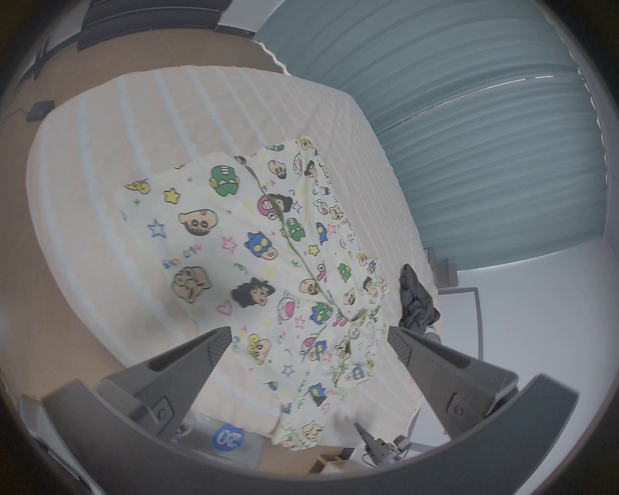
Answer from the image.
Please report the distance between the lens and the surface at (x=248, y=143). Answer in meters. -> 0.283
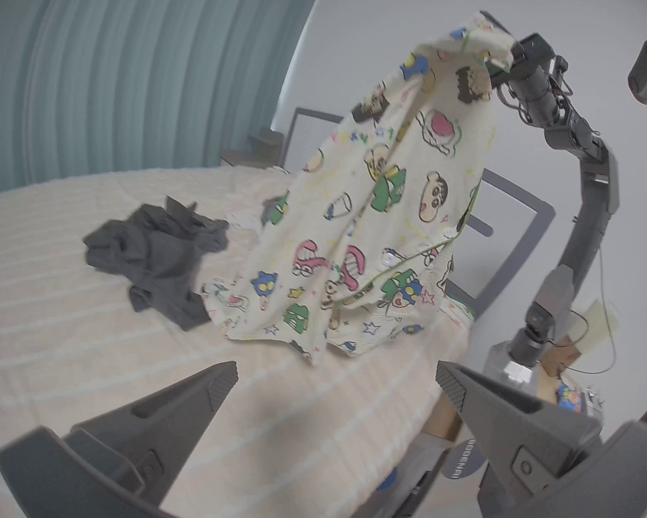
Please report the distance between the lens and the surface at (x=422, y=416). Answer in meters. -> 0.326
